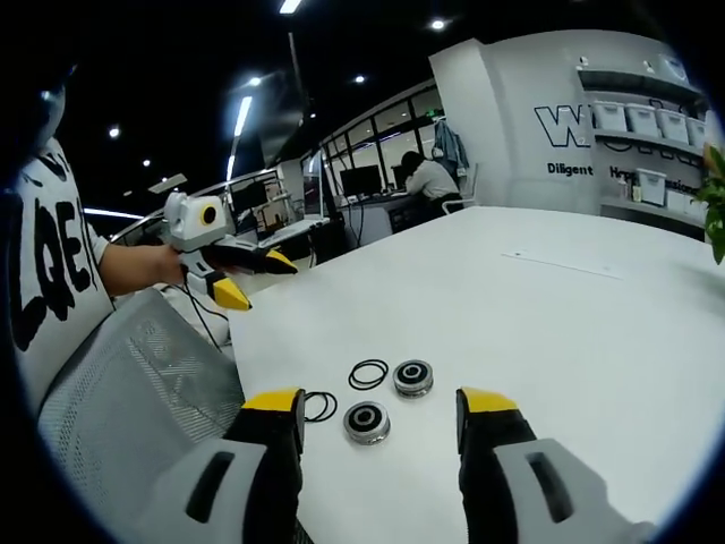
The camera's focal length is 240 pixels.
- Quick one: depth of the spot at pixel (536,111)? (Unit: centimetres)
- around 156.7 centimetres
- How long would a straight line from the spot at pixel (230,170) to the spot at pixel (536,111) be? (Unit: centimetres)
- around 535.8 centimetres
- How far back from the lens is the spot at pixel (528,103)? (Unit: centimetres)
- around 157.6 centimetres
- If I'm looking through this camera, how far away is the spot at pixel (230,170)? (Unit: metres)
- around 4.072 metres
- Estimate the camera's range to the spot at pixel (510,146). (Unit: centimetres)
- around 192.1 centimetres
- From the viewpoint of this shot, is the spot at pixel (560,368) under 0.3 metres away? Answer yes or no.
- yes
